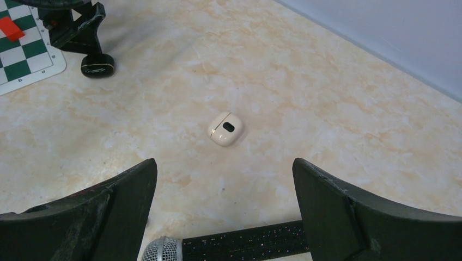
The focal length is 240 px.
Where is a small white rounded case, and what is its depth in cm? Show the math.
Pixel: (226, 125)
Edge pixels: (213, 140), (237, 117)
Size in pixels = √((237 − 213)² + (140 − 117)²) = 33 px
Real size ≈ 5.2 cm
Depth = focal length × real size / size in pixels = 240 × 5.2 / 33 = 37.8 cm
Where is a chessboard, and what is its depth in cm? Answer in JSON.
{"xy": [32, 61], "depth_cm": 42.1}
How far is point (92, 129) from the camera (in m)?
0.373
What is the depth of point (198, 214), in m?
0.328
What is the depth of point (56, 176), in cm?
33.9
